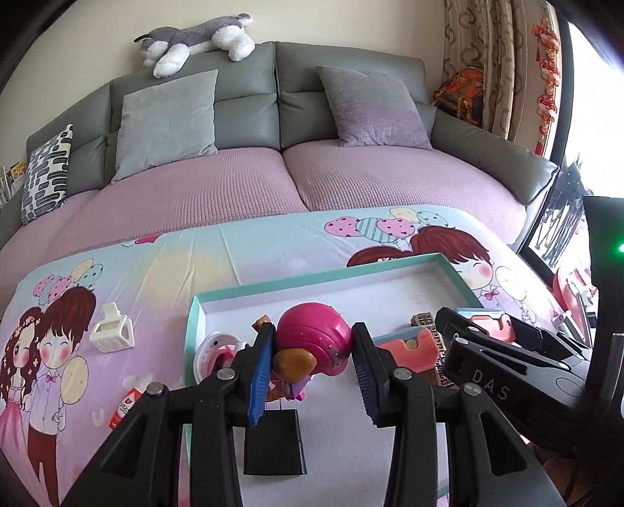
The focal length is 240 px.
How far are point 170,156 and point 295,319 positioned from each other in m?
0.78

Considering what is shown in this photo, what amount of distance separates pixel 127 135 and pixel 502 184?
52.74 inches

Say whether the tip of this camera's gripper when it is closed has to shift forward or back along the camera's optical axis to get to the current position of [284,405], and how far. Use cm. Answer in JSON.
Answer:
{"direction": "forward", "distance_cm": 3.9}

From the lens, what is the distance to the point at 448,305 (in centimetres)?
24.3

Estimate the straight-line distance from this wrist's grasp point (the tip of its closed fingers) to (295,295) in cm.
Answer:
11.9

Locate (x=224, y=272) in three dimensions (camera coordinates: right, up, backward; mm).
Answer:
(-106, -5, -279)

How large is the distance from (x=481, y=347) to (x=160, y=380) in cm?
25.2

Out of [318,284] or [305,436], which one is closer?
[305,436]

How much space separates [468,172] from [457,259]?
0.54m

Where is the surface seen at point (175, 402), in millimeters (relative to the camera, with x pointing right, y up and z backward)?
(-48, -48, -66)

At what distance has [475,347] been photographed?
90mm

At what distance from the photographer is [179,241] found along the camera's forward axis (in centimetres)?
33.0

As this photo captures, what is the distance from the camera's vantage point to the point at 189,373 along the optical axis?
0.538 ft

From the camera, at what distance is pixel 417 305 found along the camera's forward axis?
24.6 centimetres

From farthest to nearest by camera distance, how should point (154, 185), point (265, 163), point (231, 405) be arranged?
point (265, 163), point (154, 185), point (231, 405)

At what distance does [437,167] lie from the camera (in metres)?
0.61

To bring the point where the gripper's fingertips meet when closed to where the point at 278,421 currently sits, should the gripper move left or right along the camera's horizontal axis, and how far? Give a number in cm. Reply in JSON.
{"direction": "left", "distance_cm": 2.2}

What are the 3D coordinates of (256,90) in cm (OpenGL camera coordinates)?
(-21.9, 71.6, -75.1)

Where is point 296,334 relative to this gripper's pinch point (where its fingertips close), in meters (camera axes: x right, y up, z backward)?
(-0.006, 0.006, 0.027)

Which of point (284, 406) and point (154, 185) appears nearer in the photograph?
point (284, 406)

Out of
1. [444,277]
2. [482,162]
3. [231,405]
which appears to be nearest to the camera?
[231,405]

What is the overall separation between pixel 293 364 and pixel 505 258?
1.263 feet

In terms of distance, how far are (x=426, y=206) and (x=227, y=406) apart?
0.47m

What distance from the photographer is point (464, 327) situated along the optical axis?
0.413 ft

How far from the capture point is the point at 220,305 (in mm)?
232

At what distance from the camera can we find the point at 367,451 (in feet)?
0.46

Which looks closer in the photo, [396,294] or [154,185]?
[396,294]
